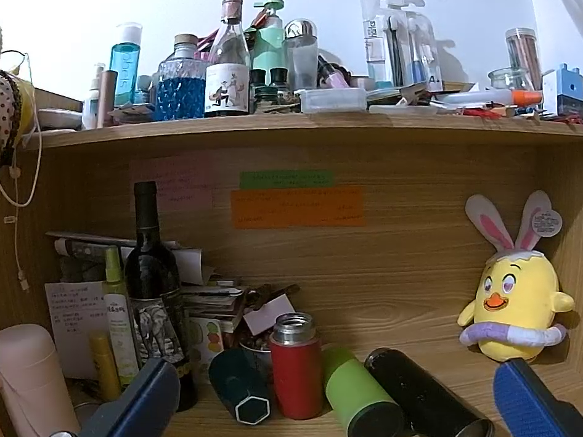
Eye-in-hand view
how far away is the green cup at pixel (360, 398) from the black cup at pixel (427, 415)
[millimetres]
74 millimetres.
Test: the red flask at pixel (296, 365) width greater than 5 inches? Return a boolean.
False
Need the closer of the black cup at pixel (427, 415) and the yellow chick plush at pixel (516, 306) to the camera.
The black cup.
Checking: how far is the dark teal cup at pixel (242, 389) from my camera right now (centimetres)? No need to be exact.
42 centimetres.
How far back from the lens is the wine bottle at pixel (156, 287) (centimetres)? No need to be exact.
41 centimetres.
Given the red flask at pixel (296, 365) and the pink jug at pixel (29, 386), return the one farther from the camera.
The red flask.
